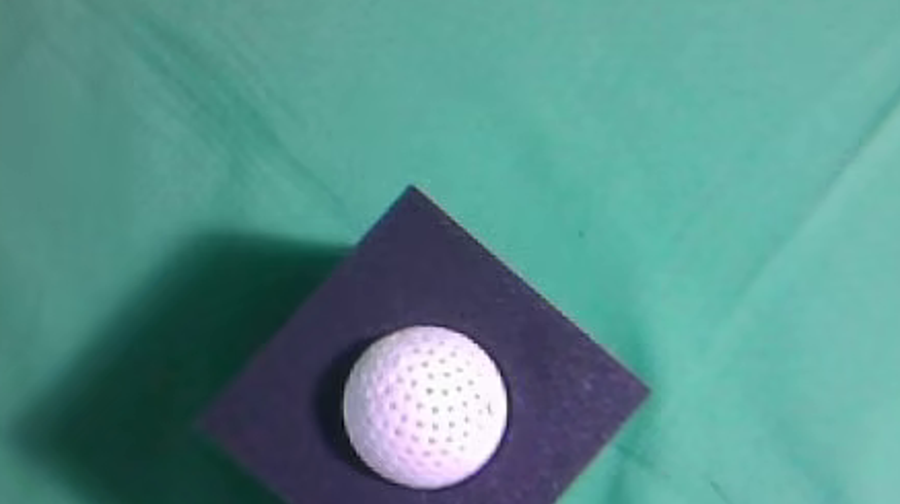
- the ball breadth (inches): 1.6
- the ball z distance from camera (inches): 9.4
